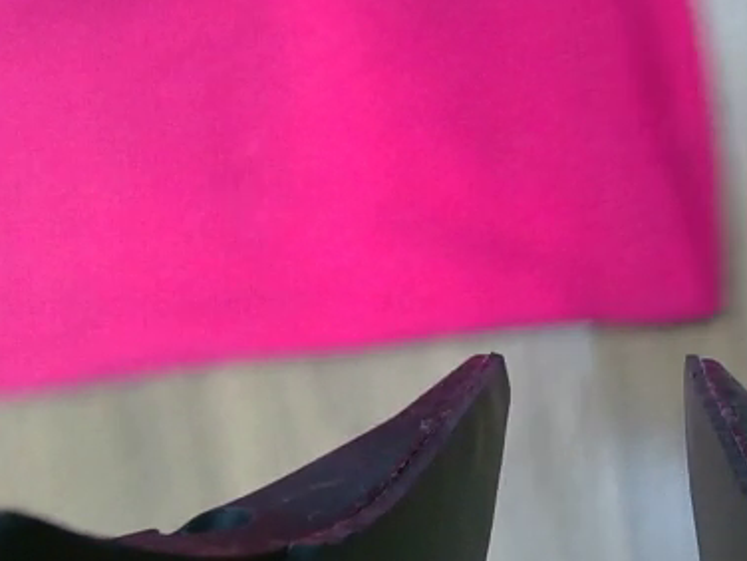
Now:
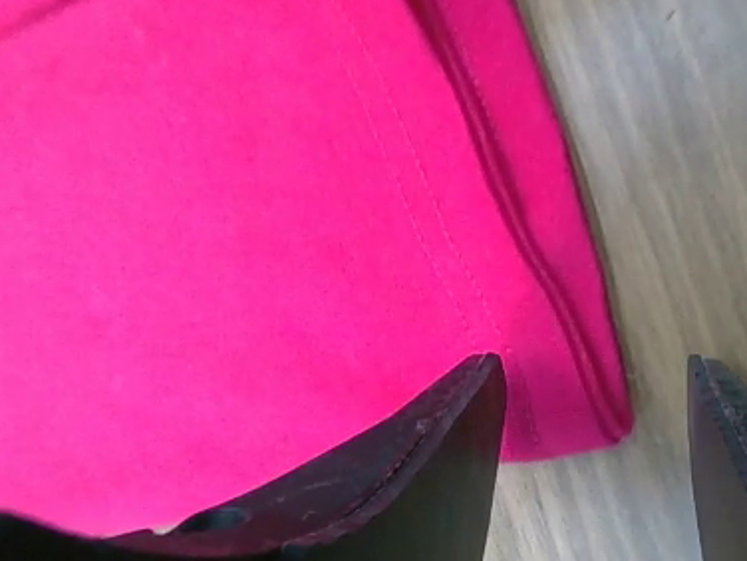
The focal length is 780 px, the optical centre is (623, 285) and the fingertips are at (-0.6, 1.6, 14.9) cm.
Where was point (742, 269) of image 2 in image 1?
out of view
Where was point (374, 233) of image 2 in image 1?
[523, 119]
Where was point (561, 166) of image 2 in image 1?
[696, 84]
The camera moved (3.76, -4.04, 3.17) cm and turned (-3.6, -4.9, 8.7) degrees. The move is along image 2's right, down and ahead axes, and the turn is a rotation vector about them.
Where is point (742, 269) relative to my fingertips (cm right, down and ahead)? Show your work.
Same point in image 1: out of view, so can't triangulate
Depth by eye ≈ 14.9 cm
Right of the camera = (x - centre x) · depth / focal length = (742 - 623) · 14.9 / 780 = 2.3 cm
Down from the camera = (y - centre y) · depth / focal length = (269 - 285) · 14.9 / 780 = -0.3 cm
From the fingertips = (right, down, depth) - fingertips = (2.3, -0.3, 14.9) - (-0.6, 1.6, 14.9) = (2.9, -1.9, 0.0) cm
Is that point where the fingertips would close? maybe
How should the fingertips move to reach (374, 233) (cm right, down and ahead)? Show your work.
Same point in image 1: (523, 119)
Lens distortion: small
Without the rotation = (523, 119) rotated by (3.6, 4.9, -8.7) degrees = (561, 81)
Parallax in x = 561 - 374 = 187 px
Pixels from centre = 561 - 623 = -62 px
Depth = (focal length · move right - pixels from centre · move ahead) / parallax = (780 · 3.76 - (-62) · 3.17) / 187 = (2932.8 - (-196.54)) / 187 = 3129.34 / 187 = 16.7 cm
Right of the camera = (x - centre x) · depth / focal length = (374 - 623) · 16.7 / 780 = -5.3 cm
Down from the camera = (y - centre y) · depth / focal length = (233 - 285) · 16.7 / 780 = -1.1 cm
From the fingertips = (right, down, depth) - fingertips = (-5.3, -1.1, 16.7) - (-0.6, 1.6, 14.9) = (-4.7, -2.7, 1.8) cm
Is that point where the fingertips would close? no
